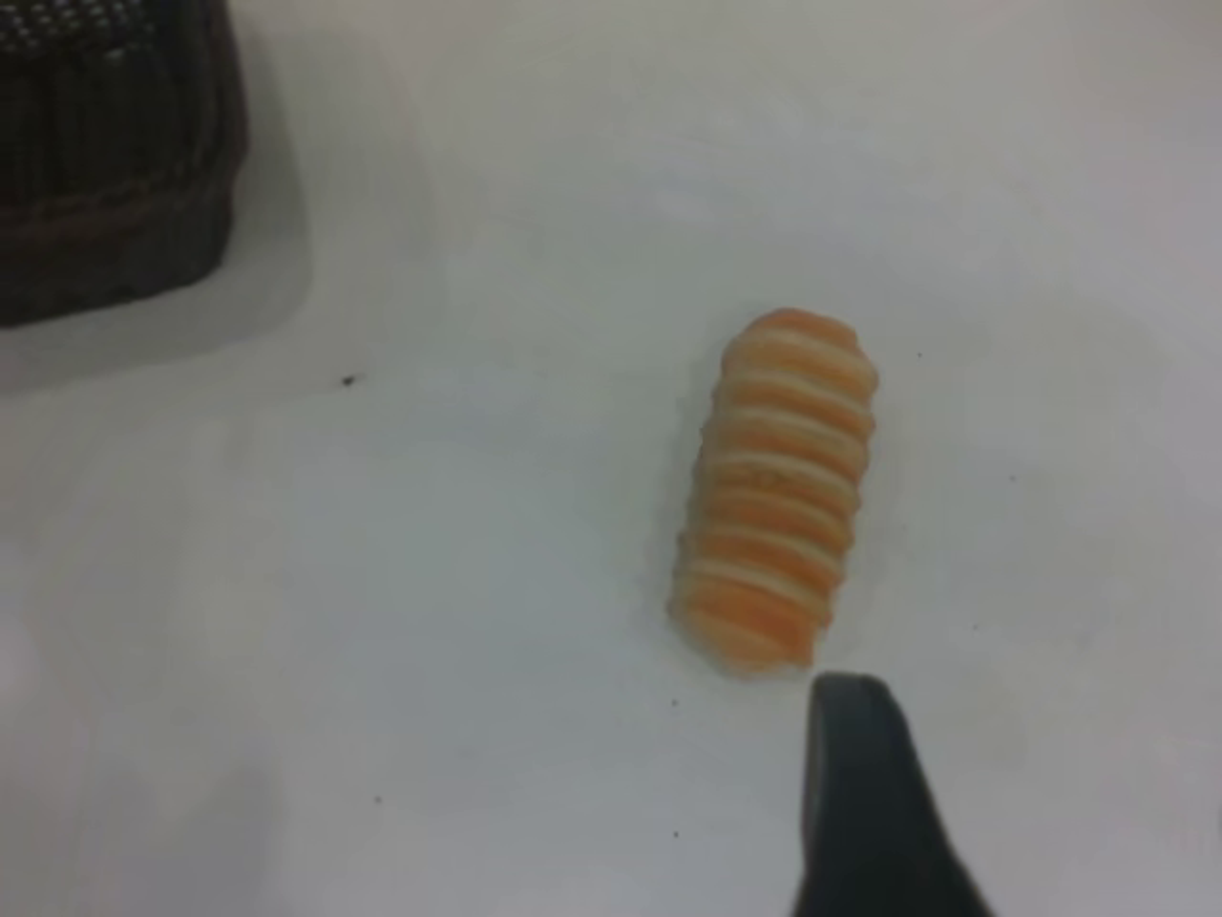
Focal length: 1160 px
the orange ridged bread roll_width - 60 millimetres
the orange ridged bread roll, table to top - 41 millimetres
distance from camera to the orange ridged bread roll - 429 millimetres
